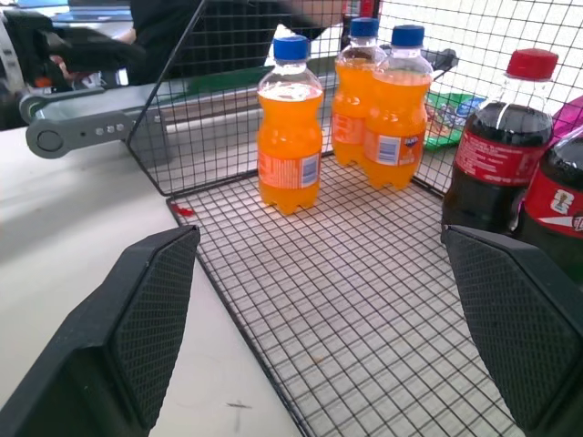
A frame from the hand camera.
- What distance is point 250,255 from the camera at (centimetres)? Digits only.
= 32.3
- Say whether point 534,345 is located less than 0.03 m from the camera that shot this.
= No
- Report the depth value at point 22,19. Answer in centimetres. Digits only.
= 36.0
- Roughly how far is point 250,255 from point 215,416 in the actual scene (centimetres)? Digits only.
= 14.1
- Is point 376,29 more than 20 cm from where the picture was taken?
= Yes
